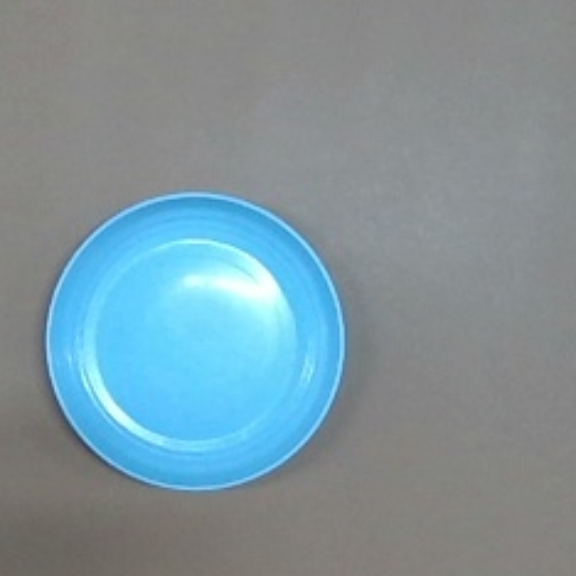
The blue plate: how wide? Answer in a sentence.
For the blue plate, the width is 19.5 cm.
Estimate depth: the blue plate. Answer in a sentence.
The blue plate is at a depth of 64.5 cm.
